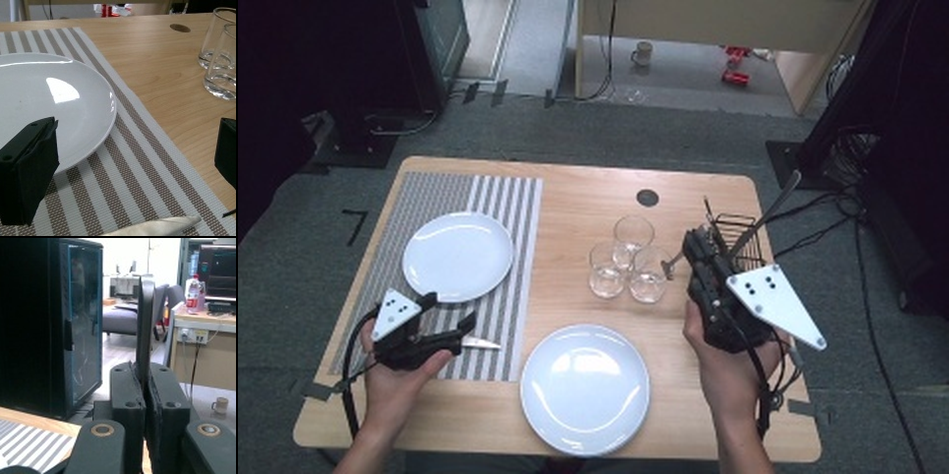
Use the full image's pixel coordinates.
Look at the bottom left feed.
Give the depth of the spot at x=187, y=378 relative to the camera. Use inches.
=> 66.9
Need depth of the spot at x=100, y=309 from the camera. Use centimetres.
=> 211.0
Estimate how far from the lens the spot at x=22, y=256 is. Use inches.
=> 55.1
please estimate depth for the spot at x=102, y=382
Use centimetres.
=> 231.3
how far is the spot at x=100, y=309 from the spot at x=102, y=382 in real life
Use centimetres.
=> 60.5
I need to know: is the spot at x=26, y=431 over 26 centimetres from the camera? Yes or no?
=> yes
